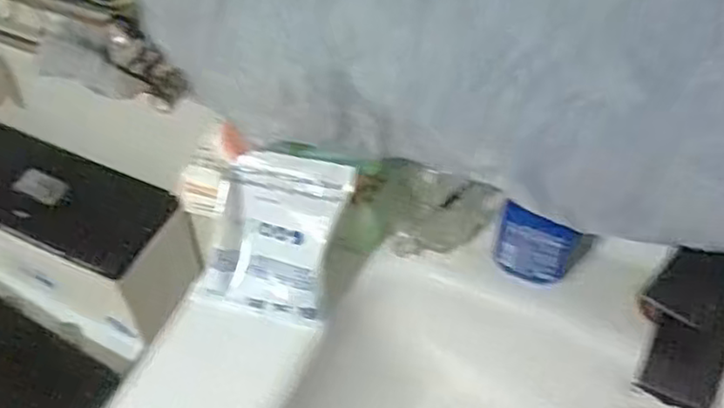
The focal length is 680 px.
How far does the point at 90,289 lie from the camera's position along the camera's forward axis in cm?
106.0

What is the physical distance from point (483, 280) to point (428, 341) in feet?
0.271

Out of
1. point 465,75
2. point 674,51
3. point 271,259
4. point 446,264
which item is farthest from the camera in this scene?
point 446,264

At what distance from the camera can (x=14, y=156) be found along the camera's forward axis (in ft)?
3.281

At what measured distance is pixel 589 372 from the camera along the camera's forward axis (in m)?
0.680

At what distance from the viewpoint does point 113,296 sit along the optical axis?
104.1 centimetres

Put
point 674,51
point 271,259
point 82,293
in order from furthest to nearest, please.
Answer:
point 82,293
point 271,259
point 674,51

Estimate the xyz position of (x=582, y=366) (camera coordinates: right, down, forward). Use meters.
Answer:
(0.210, 0.158, 0.681)

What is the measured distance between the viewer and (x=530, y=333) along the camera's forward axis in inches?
27.15

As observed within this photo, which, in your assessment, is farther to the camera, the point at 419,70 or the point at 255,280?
the point at 255,280

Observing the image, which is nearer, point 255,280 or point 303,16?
point 303,16

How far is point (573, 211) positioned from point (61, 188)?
2.676 ft

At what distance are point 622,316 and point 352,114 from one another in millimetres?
337

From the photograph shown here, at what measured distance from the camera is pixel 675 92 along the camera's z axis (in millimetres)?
369

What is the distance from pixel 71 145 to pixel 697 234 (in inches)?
33.90

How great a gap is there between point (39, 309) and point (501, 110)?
95.6cm

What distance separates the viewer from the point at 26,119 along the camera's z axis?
999 mm

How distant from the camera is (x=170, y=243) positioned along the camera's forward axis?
1009mm

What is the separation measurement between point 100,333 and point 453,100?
0.856 metres

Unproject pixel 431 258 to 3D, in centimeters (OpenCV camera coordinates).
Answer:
(6.6, 5.4, 67.7)

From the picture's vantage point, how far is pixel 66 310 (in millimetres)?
1091

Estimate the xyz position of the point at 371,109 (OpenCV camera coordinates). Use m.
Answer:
(0.006, -0.070, 0.512)

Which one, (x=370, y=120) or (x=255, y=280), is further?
(x=255, y=280)
